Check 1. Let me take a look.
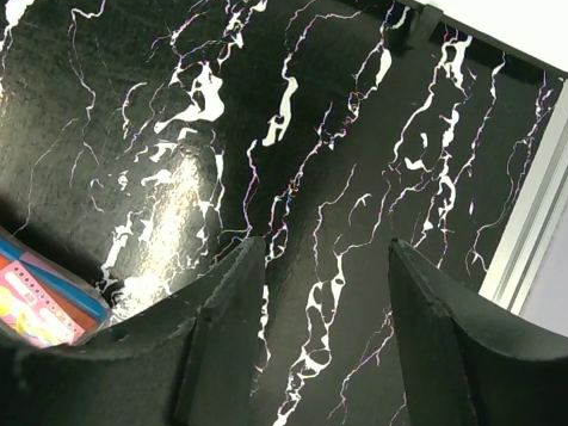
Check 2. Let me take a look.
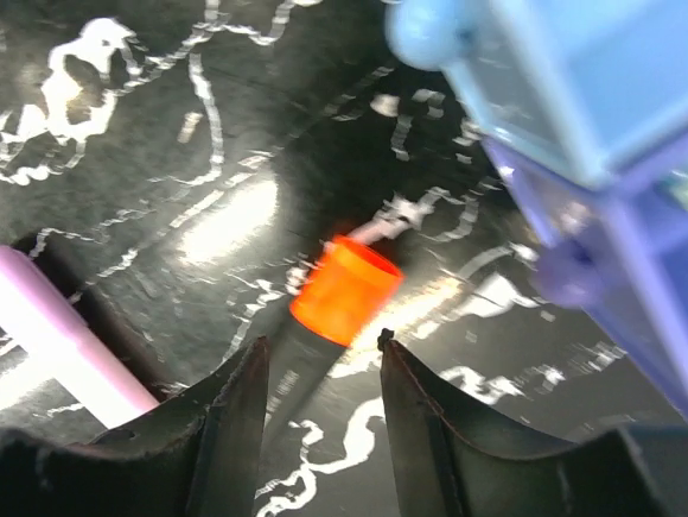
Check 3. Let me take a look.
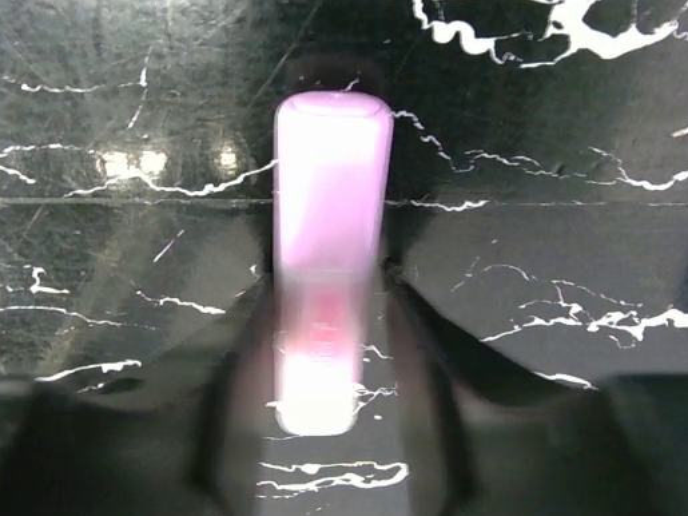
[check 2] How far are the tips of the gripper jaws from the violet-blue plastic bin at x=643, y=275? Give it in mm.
91

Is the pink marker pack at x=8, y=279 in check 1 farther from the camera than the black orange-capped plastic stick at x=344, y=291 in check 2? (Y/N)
Y

